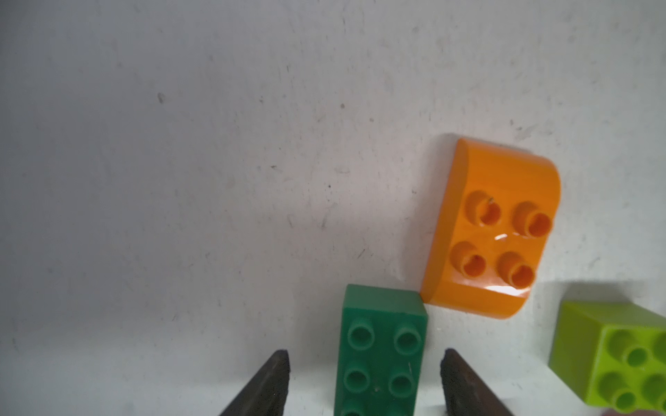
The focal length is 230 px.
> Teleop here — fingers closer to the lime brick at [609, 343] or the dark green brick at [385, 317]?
the dark green brick
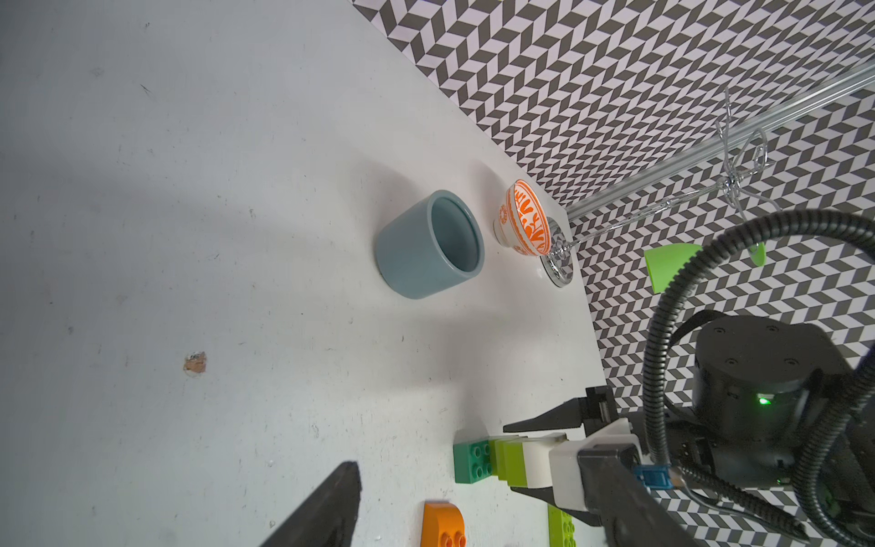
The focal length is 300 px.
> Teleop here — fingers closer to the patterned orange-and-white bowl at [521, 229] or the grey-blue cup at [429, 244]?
the grey-blue cup
